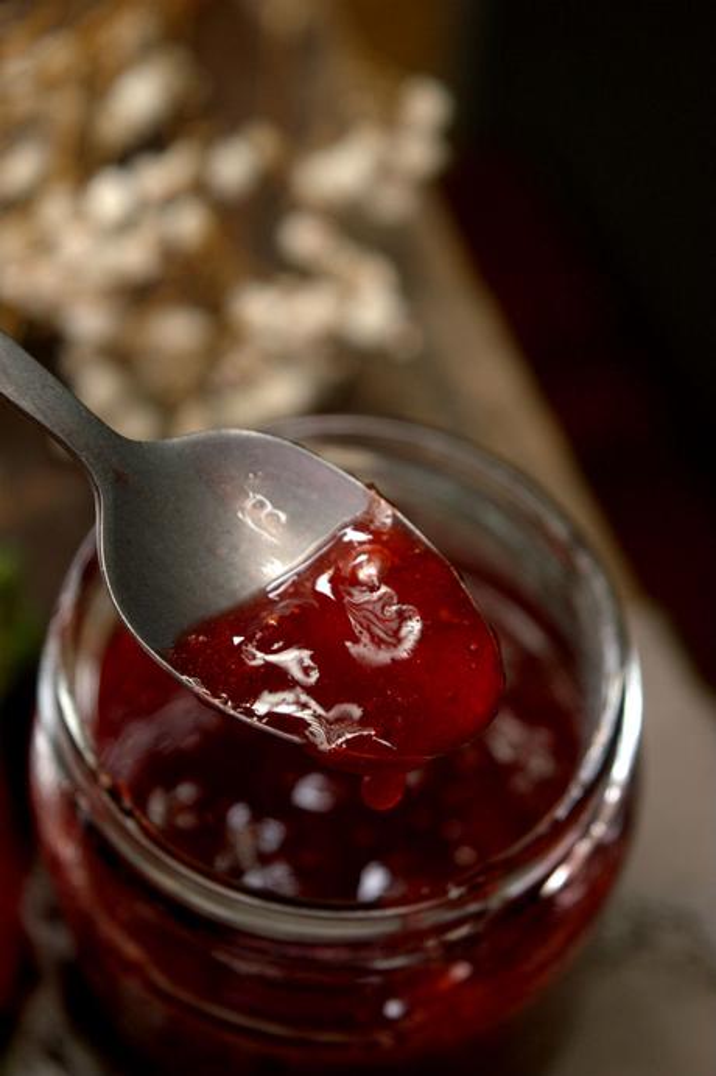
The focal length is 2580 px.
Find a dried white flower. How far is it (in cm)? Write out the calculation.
Location: (143, 98)
Opposite edges: (100, 144), (189, 53)
Span in pixels = sqrt((189 - 100)^2 + (144 - 53)^2) = 127 px
True span ≈ 1.8 cm
Depth = focal length * true span / span in pixels = 2580 * 1.8 / 127 = 36.6 cm
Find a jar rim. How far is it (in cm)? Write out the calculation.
Location: (478, 882)
Opposite edges: (119, 849), (623, 634)
Span in pixels = sqrt((623 - 119)^2 + (849 - 634)^2) = 548 px
True span ≈ 5.9 cm
Depth = focal length * true span / span in pixels = 2580 * 5.9 / 548 = 27.8 cm
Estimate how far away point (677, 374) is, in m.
0.423
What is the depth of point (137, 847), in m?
0.276
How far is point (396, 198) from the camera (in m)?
0.399
